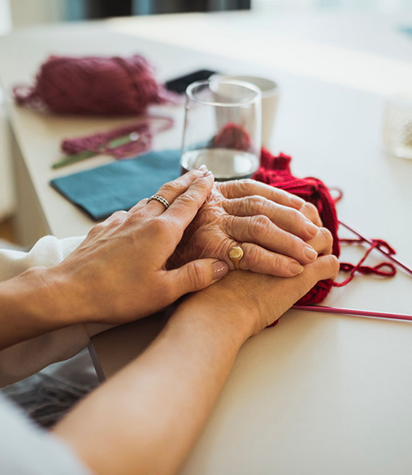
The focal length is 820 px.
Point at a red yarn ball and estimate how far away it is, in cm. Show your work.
Pixel: (93, 86)
Edge pixels: (15, 87), (161, 86)
Size in the image = √((161 - 15)² + (87 - 86)²) = 146 px
Real size ≈ 17.6 cm
Depth = focal length × real size / size in the image = 820 × 17.6 / 146 = 98.8 cm
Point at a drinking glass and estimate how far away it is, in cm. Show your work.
Pixel: (223, 128)
Edge pixels: (221, 80), (223, 179)
Size in the image = √((223 - 221)² + (179 - 80)²) = 99 px
Real size ≈ 9.7 cm
Depth = focal length × real size / size in the image = 820 × 9.7 / 99 = 80.3 cm
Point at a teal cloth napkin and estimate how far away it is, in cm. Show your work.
Pixel: (118, 182)
Edge pixels: (66, 197), (178, 165)
Size in the image = √((178 - 66)² + (197 - 165)²) = 116 px
Real size ≈ 12.2 cm
Depth = focal length × real size / size in the image = 820 × 12.2 / 116 = 86.2 cm
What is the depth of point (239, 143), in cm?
82.1
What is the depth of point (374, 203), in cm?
83.6
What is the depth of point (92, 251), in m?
0.66
